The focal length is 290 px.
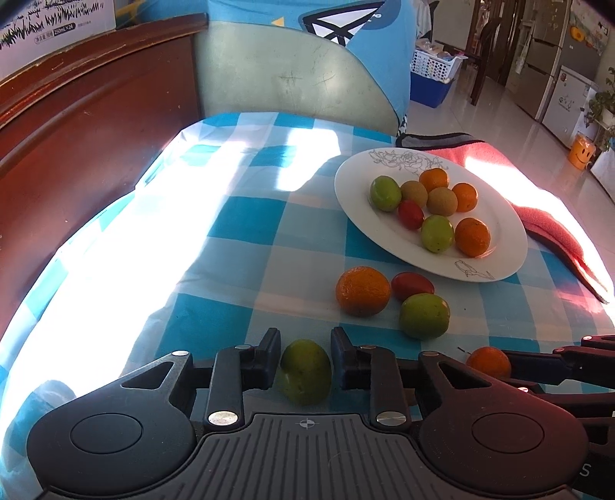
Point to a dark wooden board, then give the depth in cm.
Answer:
[77, 135], 17.3 cm

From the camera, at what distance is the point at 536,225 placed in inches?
9.78

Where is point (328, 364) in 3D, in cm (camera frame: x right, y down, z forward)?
(1.0, 5.1, 14.3)

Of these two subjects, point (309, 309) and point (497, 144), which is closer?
point (309, 309)

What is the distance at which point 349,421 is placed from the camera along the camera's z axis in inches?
2.25

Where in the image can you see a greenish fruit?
[306,371]

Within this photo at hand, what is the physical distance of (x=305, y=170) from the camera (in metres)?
0.29

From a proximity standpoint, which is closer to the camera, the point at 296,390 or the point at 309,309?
the point at 296,390

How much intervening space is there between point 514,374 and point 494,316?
58mm

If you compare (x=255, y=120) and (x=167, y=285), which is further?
(x=255, y=120)

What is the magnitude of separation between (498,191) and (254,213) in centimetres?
28.6

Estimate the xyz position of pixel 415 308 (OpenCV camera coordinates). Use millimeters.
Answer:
(65, 26, 165)

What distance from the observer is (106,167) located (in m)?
0.23

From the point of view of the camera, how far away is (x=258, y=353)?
11.2cm

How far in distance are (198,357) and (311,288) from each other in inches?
3.48

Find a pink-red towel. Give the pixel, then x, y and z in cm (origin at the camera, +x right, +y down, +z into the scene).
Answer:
[538,215], at (25.6, -5.6, 24.1)

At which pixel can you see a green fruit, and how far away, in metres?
(424, 315), 0.161 metres

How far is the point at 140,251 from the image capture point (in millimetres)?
214

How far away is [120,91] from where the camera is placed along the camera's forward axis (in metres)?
0.20

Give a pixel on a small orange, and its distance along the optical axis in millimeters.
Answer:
[489, 362], 137 millimeters

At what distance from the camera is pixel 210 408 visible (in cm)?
6.4

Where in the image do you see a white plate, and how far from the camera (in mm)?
(504, 250), 219 mm

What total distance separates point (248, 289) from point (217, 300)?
0.076ft
